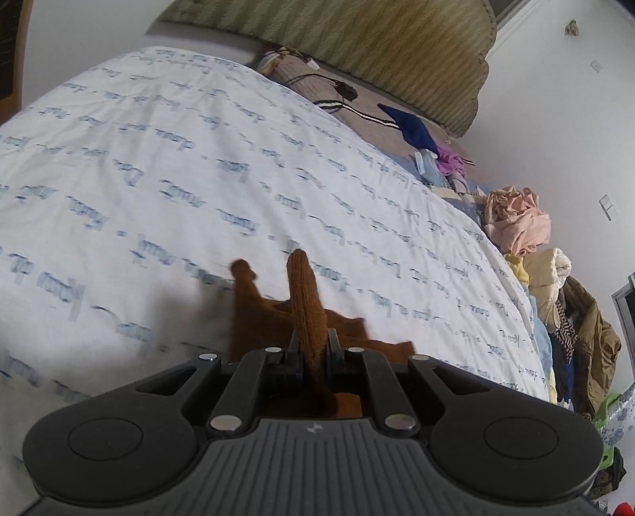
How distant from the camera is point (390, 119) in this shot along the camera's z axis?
0.99 meters

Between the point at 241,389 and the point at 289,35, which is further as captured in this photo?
the point at 289,35

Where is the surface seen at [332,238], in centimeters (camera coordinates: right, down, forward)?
(2.2, -3.2, 34.8)

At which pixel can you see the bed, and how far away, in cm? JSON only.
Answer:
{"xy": [167, 167], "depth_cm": 25.1}

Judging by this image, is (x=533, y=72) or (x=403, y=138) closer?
(x=403, y=138)

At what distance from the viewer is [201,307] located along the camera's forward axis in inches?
8.43

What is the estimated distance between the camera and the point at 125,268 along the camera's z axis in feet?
0.62

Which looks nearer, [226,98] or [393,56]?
[226,98]

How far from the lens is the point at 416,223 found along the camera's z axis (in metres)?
0.49

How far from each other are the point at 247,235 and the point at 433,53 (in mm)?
1412

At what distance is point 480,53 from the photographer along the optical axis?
112.9 cm

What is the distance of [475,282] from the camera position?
1.742ft

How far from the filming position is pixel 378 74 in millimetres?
1100

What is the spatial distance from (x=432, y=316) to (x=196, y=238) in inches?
12.93

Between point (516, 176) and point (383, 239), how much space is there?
199.1cm

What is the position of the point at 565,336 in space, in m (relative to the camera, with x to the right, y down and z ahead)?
(0.989, 0.279, 0.834)

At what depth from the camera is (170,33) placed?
23.85 inches

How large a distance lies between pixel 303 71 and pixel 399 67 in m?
0.60
